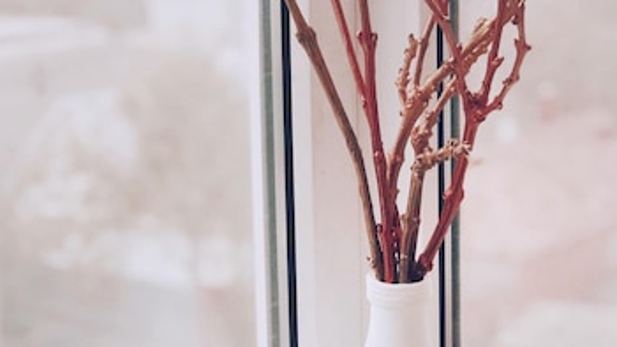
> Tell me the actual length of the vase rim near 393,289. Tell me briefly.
Best guess, 0.04 metres.
